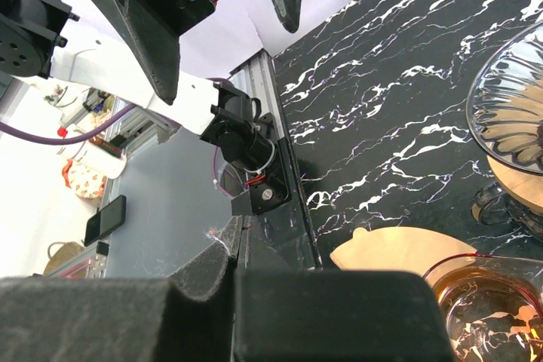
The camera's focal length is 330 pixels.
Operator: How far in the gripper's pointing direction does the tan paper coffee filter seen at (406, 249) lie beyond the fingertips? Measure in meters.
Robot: 0.090
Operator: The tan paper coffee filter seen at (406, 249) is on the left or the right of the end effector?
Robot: right
